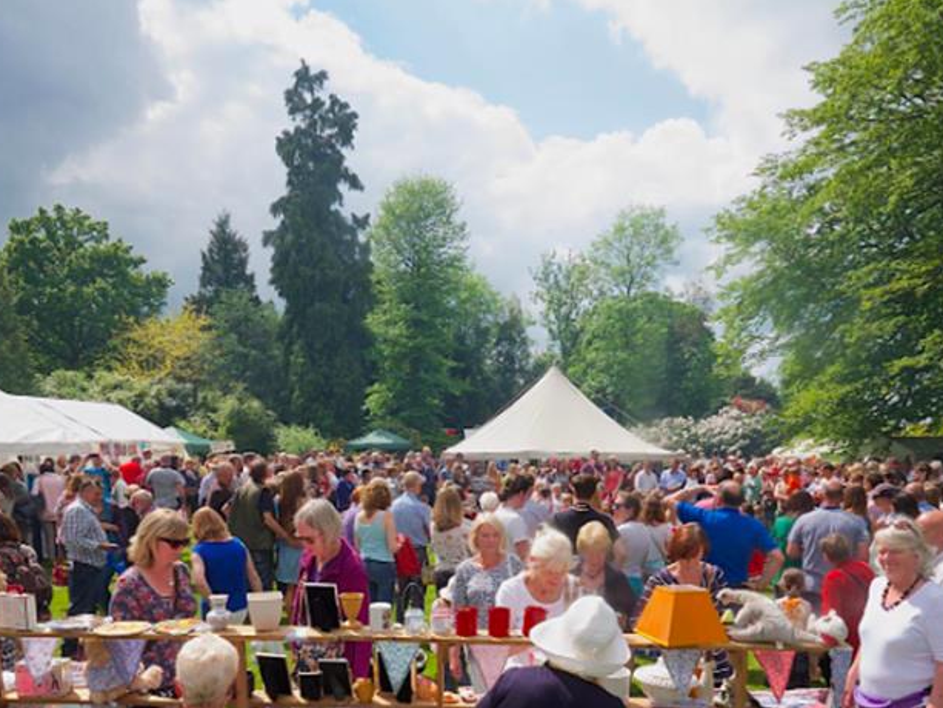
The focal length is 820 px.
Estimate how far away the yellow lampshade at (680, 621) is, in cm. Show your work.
Edge pixels: (633, 628), (725, 628)
Actual size ≈ 38.0 cm
Size in pixels = 725 − 633 = 92 px
Depth = focal length × actual size ÷ size in pixels = 820 × 38.0 ÷ 92 = 338.7 cm
